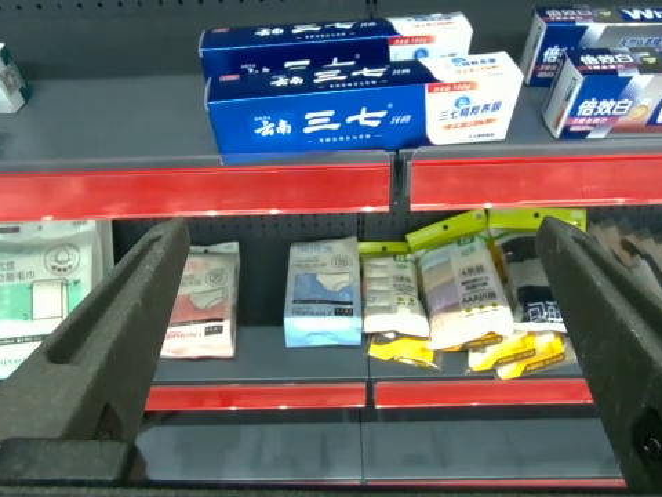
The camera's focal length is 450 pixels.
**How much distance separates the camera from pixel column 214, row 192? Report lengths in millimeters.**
Roughly 338 mm.

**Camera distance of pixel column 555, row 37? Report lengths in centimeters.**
Roughly 36.8 cm.

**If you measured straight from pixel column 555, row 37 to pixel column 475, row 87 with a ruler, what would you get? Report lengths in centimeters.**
Roughly 12.5 cm.

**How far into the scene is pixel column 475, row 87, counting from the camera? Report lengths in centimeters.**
Roughly 30.4 cm.

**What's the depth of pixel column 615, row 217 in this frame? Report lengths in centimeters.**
Roughly 82.0 cm.

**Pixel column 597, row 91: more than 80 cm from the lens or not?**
No.

